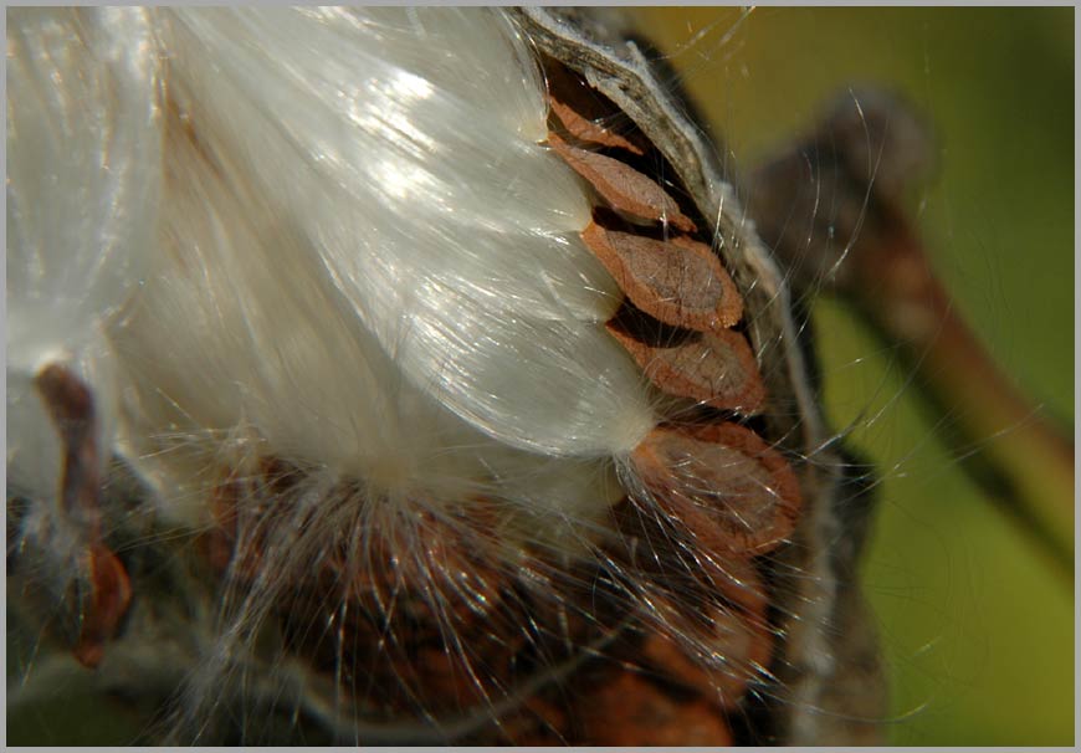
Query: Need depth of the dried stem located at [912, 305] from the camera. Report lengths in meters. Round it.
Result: Roughly 0.05 meters.
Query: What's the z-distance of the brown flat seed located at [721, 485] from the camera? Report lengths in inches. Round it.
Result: About 2 inches.
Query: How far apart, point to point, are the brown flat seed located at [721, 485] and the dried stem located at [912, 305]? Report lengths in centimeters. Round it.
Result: They're about 1 centimeter apart.
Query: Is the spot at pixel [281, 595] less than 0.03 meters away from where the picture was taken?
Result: No.
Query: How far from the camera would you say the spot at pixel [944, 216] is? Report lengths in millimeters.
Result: It's about 45 millimeters away.
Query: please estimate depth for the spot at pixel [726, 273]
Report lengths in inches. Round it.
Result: Somewhere near 2 inches.
